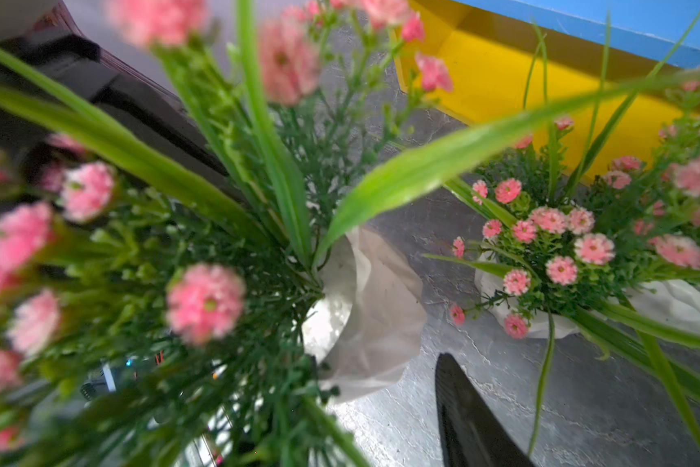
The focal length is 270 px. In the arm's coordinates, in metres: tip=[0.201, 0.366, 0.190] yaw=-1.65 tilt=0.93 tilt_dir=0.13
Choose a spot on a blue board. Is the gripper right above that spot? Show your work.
Blue board: at (652, 5)
Going straight down, the gripper lands at: (425, 360)
Error right in the picture: about 0.155 m
Error up in the picture: about 0.173 m
Picture right, in the arm's axes = (cos(yaw), sin(yaw)) = (cos(-1.65), sin(-1.65)) = (-0.079, -0.997)
Picture up, in the arm's axes = (-sin(yaw), cos(yaw)) = (0.997, -0.079)
Move = error right * picture right + error up * picture up = 0.155 * (-0.079, -0.997) + 0.173 * (0.997, -0.079) = (0.160, -0.168) m
Goal = tip + move = (0.201, 0.366) + (0.160, -0.168) = (0.361, 0.198) m
Length of the move = sqrt(0.160^2 + (-0.168)^2) = 0.232 m
Lined up (within 0.02 m)? 0.232 >= 0.02, so no
